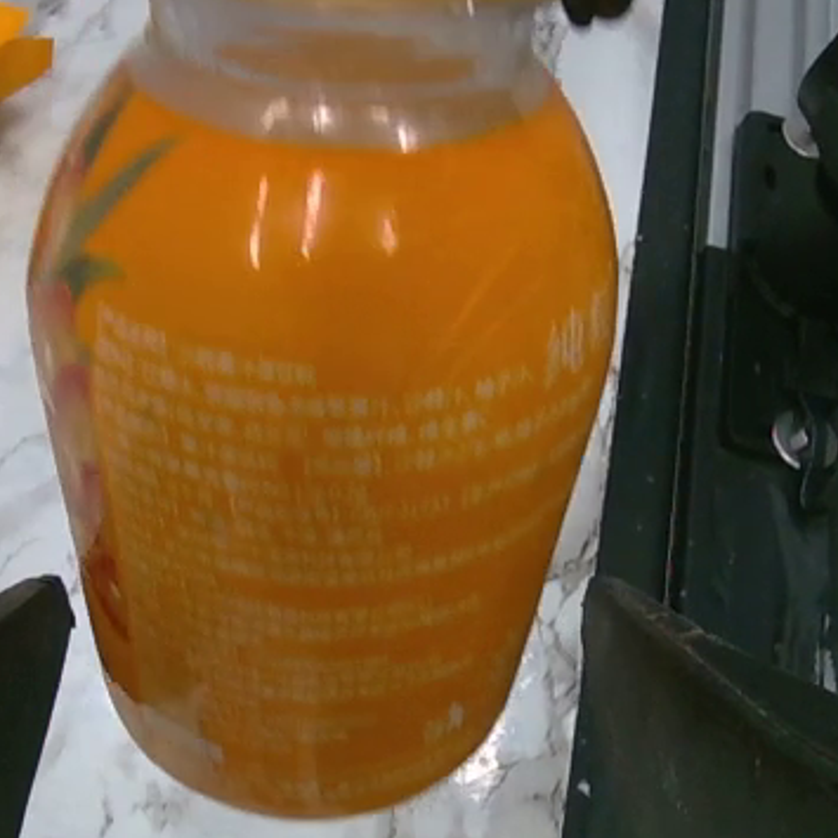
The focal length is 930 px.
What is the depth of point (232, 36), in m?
0.07
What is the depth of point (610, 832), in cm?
34.6
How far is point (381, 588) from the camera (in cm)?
9.0
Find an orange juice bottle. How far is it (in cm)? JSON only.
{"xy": [324, 272], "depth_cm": 7.2}
